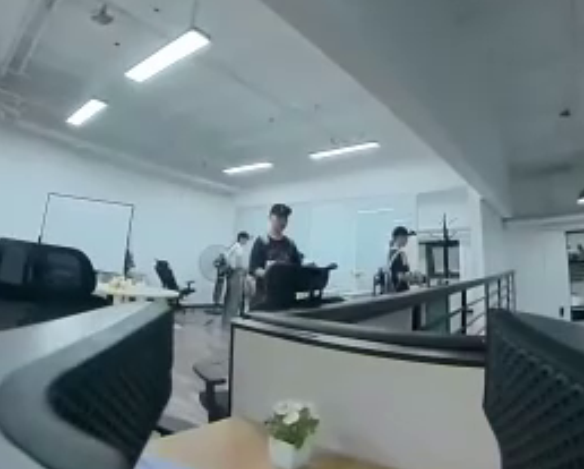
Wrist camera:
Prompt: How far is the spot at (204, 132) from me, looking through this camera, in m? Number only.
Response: 6.273

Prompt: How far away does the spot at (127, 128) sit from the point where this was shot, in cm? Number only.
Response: 570.6

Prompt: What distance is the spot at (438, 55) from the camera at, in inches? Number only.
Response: 87.8

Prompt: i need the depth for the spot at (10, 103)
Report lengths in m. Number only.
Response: 4.171

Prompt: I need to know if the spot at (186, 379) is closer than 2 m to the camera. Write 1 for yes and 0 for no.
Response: 0

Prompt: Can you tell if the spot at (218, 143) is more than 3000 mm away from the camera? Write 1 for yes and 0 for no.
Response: 1

